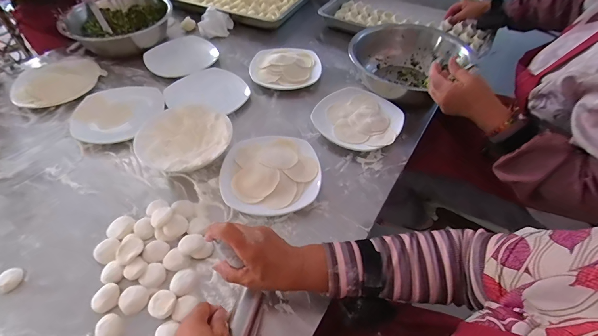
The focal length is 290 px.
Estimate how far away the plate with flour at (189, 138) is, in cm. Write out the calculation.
Edge pixels: (133, 151), (232, 127)
Actual size ≈ 19.7 cm
Size in the image = sqrt((232 - 133)^2 + (151 - 127)^2) = 102 px
Depth = focal length * actual size / size in the image = 290 * 19.7 / 102 = 56.0 cm
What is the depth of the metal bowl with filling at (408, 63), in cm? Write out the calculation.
Edge pixels: (349, 59), (476, 59)
Actual size ≈ 31.5 cm
Size in the image = 476 - 349 = 127 px
Depth = focal length * actual size / size in the image = 290 * 31.5 / 127 = 71.9 cm
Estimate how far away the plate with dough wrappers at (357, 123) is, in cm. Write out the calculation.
Edge pixels: (318, 102), (394, 140)
Actual size ≈ 19.0 cm
Size in the image = sqrt((394 - 318)^2 + (140 - 102)^2) = 85 px
Depth = focal length * actual size / size in the image = 290 * 19.0 / 85 = 64.8 cm
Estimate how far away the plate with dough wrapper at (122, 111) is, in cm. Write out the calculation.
Edge pixels: (69, 124), (164, 106)
Actual size ≈ 21.0 cm
Size in the image = sqrt((164 - 69)^2 + (124 - 106)^2) = 97 px
Depth = focal length * actual size / size in the image = 290 * 21.0 / 97 = 62.8 cm
